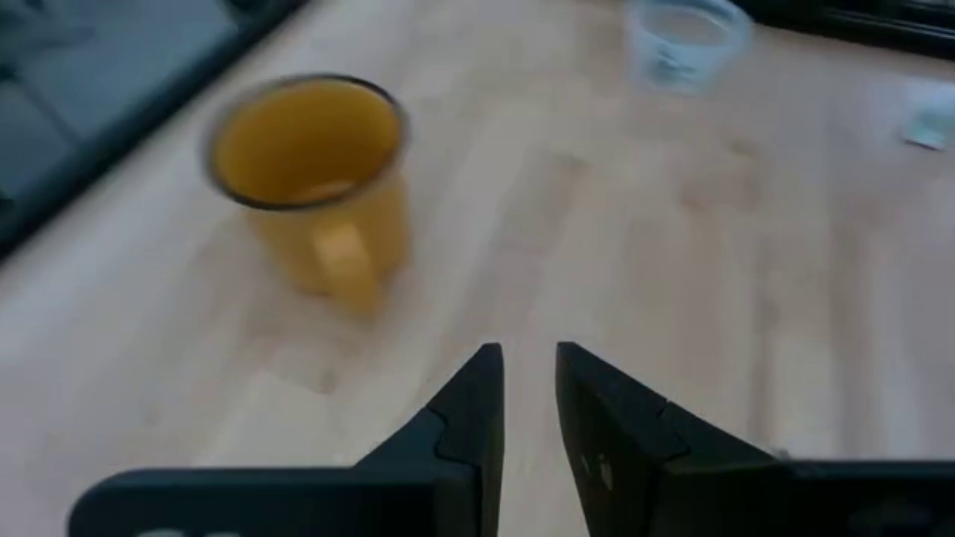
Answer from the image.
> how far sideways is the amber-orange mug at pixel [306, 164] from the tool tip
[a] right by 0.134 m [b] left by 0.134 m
[b]
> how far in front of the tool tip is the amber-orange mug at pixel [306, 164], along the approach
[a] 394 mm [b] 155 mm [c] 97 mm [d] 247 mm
[d]
